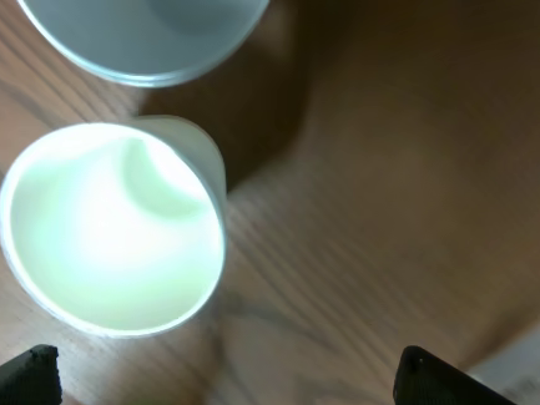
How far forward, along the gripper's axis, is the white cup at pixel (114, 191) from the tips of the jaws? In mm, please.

approximately 120 millimetres

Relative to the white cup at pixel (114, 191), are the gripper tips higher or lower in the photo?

lower

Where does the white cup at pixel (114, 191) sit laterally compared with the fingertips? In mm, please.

53 millimetres to the left

